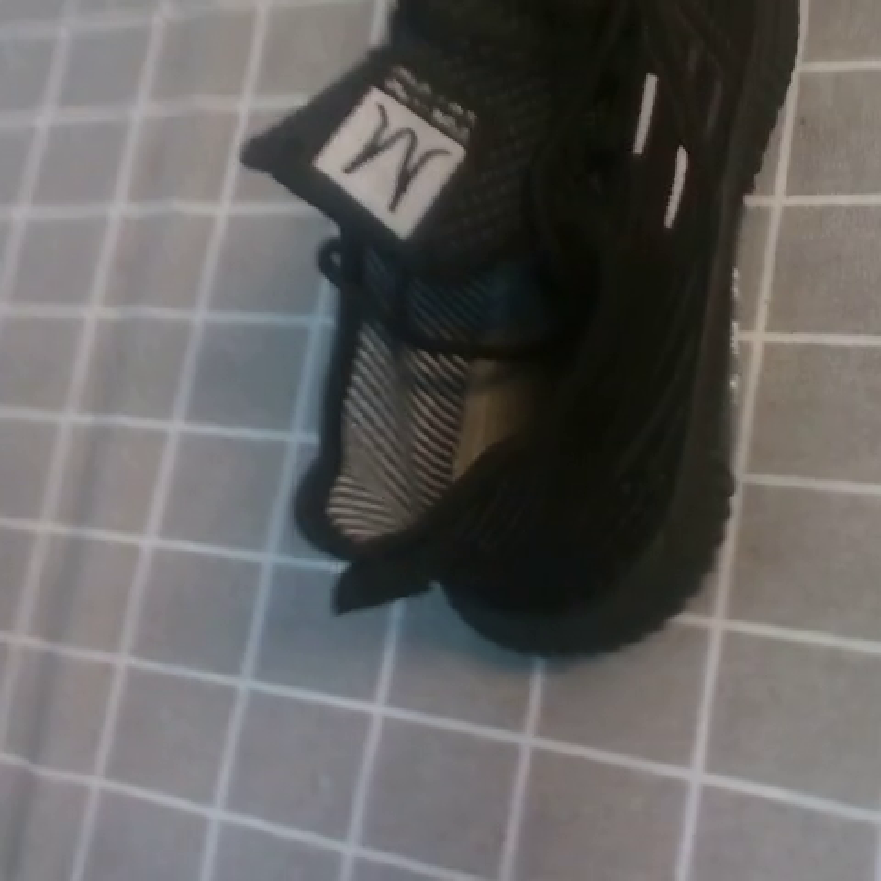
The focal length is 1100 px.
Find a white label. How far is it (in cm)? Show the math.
Location: (390, 156)
Opposite edges: (341, 127), (438, 196)
Size in pixels = √((438 - 341)² + (196 - 127)²) = 119 px
Actual size ≈ 2.7 cm
Depth = focal length × actual size / size in pixels = 1100 × 2.7 / 119 = 25.0 cm
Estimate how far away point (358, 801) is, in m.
0.316
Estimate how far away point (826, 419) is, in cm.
28.9
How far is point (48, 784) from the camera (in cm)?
35.7
